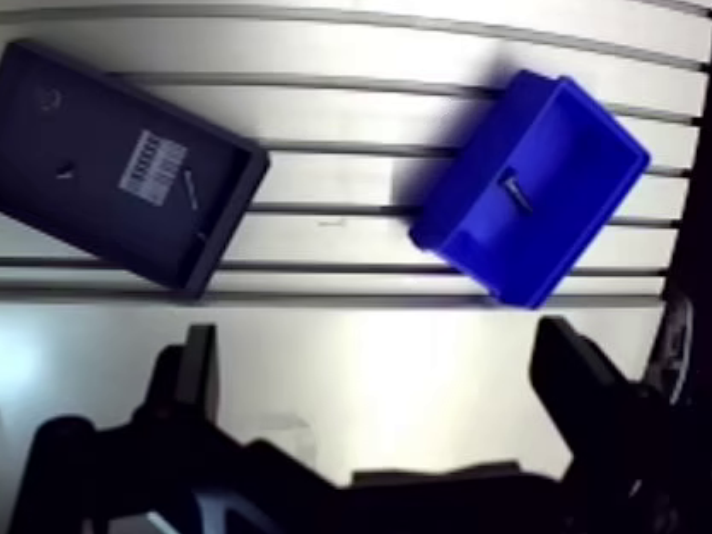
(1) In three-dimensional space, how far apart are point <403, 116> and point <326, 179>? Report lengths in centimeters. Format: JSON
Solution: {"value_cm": 7.7}
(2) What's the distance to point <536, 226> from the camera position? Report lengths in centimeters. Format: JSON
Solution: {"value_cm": 53.1}
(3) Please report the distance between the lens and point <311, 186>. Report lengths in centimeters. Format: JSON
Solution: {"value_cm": 50.3}
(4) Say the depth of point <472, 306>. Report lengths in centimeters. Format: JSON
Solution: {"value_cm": 56.2}
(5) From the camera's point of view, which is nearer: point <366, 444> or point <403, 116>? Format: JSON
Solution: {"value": "point <403, 116>"}
